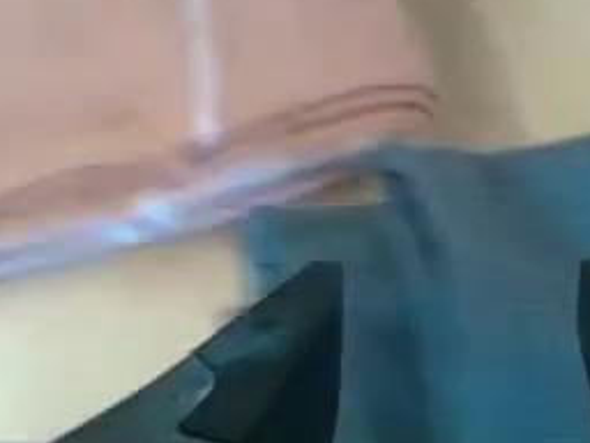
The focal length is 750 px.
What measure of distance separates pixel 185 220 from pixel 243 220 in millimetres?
15

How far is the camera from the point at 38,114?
22.5 centimetres

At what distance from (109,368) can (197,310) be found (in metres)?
0.025

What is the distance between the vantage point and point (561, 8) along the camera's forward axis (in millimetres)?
230

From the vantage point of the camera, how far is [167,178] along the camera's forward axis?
0.677 ft

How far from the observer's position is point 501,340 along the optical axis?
17.3cm

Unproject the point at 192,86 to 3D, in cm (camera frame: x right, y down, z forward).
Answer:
(-2.9, -3.9, 21.9)

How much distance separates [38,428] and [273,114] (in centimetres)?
9.8

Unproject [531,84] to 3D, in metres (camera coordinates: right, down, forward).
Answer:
(0.072, -0.042, 0.218)

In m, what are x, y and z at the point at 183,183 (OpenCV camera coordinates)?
(-0.029, -0.010, 0.205)

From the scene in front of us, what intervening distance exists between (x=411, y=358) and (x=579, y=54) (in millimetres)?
112

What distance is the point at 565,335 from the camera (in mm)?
171

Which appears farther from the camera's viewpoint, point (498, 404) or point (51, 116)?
point (51, 116)

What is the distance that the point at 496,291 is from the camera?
17.8cm

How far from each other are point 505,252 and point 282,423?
0.410 ft

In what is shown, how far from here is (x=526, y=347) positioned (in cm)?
17.1

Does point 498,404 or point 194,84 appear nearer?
point 498,404

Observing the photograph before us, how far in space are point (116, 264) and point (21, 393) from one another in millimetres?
39

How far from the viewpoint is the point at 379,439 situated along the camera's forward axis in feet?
0.562

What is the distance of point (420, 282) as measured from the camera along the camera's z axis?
0.184 m
